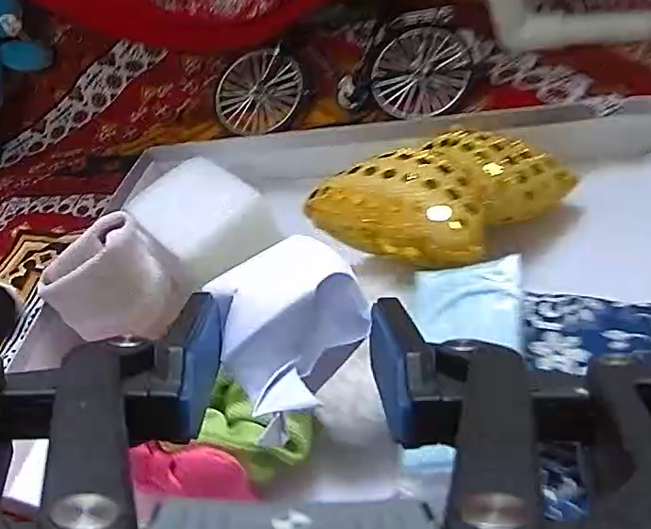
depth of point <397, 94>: 42.4 cm.
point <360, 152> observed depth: 37.1 cm.
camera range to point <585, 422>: 8.8 cm.
